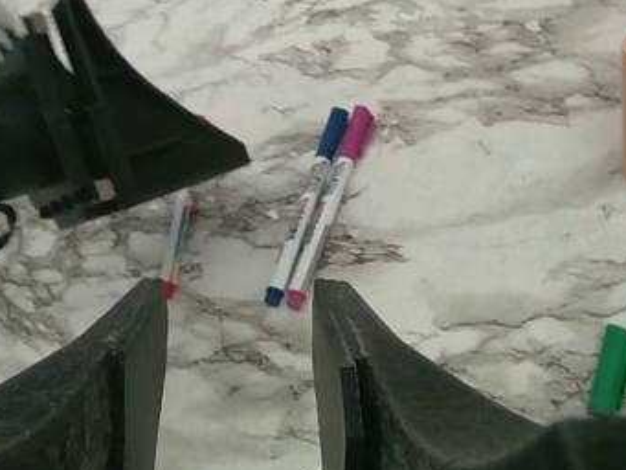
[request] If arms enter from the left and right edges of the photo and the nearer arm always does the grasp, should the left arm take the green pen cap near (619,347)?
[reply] No
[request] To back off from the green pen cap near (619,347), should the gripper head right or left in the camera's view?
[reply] Left
